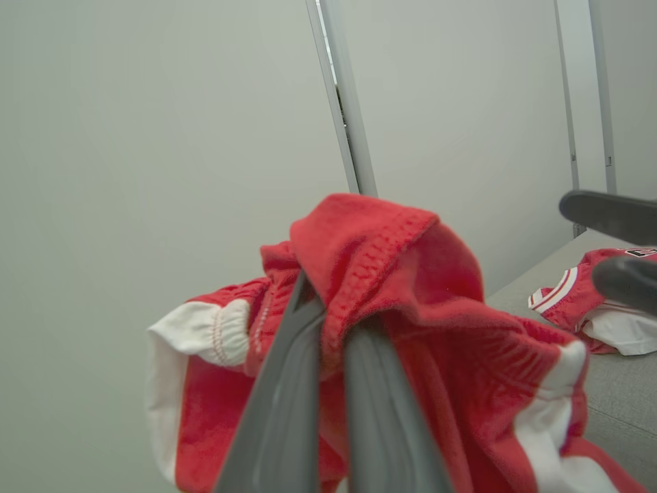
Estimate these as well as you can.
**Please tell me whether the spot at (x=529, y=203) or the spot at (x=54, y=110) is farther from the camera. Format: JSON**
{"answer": "spot at (x=529, y=203)"}

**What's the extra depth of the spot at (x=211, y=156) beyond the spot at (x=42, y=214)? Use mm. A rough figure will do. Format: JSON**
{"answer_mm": 117}

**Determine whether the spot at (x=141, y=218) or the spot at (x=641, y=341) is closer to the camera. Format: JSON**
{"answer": "spot at (x=641, y=341)"}

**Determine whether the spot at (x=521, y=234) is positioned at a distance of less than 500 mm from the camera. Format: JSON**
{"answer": false}

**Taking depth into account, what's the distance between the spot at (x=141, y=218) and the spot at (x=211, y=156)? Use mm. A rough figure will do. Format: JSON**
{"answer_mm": 155}

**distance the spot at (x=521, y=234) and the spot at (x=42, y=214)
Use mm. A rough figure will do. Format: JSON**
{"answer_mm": 1276}

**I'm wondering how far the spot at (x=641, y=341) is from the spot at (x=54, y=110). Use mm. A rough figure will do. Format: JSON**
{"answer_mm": 841}

